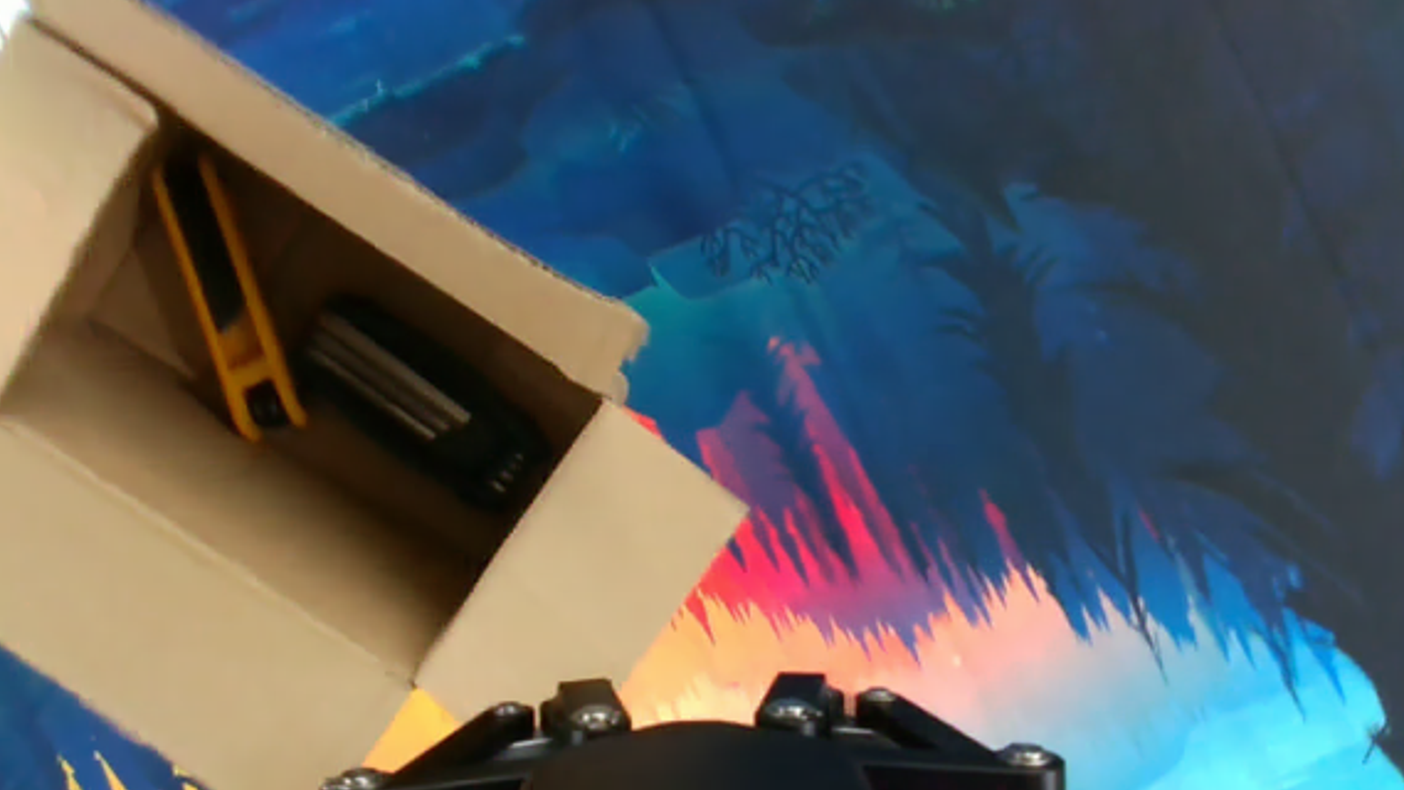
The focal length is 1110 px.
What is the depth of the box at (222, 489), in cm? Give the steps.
Actual size ≈ 17.2 cm
Opposite edges: (89, 702), (413, 186)
Size in the image = √((413 − 89)² + (702 − 186)²) = 609 px
Depth = focal length × actual size ÷ size in the image = 1110 × 17.2 ÷ 609 = 31.3 cm
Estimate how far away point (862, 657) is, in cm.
48.9
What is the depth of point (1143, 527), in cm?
49.1
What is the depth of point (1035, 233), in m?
0.485
